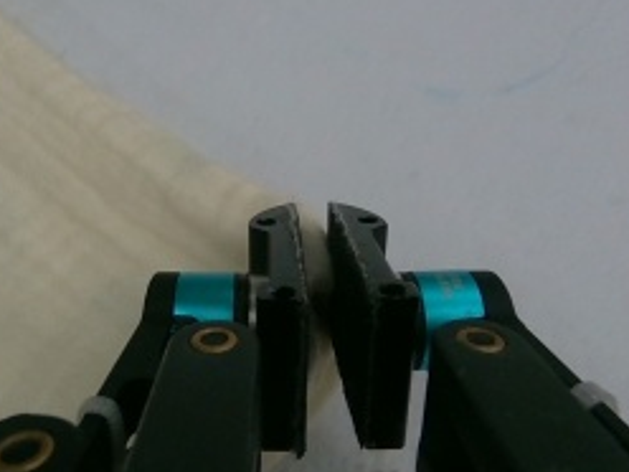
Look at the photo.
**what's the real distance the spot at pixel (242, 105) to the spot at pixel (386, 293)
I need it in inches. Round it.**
roughly 3 in

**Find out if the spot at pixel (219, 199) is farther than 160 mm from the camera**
no

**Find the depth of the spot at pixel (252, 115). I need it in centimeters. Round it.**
roughly 14 cm

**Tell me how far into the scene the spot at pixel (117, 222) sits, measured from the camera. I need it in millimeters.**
roughly 106 mm

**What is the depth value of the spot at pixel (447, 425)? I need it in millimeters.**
roughly 69 mm

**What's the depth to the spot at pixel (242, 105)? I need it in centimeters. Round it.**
roughly 14 cm

